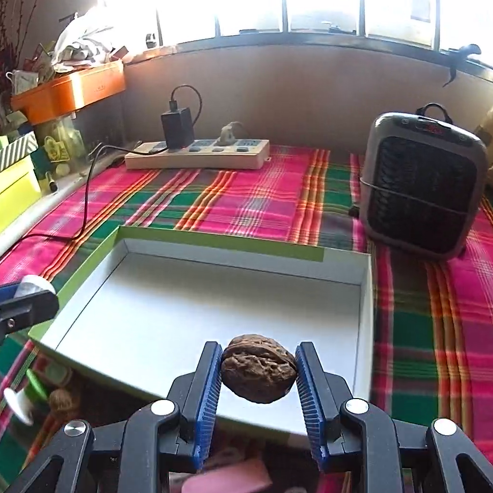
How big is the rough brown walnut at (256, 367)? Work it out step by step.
Physical span ≈ 2.8 cm
Endpoints: (223, 353), (292, 383)
Apparent span = sqrt((292 - 223)^2 + (383 - 353)^2) = 75 px
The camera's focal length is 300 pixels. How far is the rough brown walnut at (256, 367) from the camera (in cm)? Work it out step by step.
Distance = focal length * physical span / apparent span = 300 * 2.8 / 75 = 11.2 cm
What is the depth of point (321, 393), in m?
0.080
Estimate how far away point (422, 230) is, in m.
0.241
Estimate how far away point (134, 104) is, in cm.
56.3
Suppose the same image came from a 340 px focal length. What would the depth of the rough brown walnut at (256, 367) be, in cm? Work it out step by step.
Distance = focal length * physical span / apparent span = 340 * 2.8 / 75 = 12.7 cm
